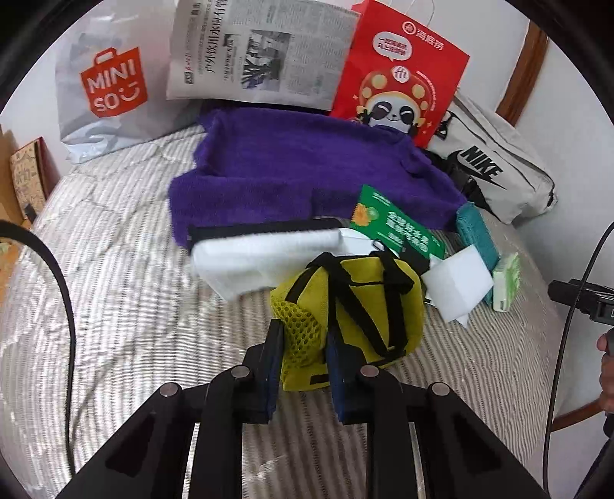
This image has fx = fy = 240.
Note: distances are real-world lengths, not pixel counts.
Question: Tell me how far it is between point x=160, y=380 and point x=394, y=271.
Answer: 161 millimeters

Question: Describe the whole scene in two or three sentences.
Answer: A gripper with black fingers reaches over a bed with a pale quilted cover, where a yellow and black cloth item lies between the fingertips. Around it are a folded purple cloth, something white and black, a green card and a few small items. Behind them are a white plastic bag, a newspaper, a red bag with a cartoon face and a white Nike bag.

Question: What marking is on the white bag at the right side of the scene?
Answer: It has a black Nike name and swoosh logo.

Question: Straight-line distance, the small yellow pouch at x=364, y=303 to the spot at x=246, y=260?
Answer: 72 millimeters

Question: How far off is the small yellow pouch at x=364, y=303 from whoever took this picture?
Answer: 127 millimeters

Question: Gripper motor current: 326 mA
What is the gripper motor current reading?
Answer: 326 mA

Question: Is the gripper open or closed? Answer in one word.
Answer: Closed

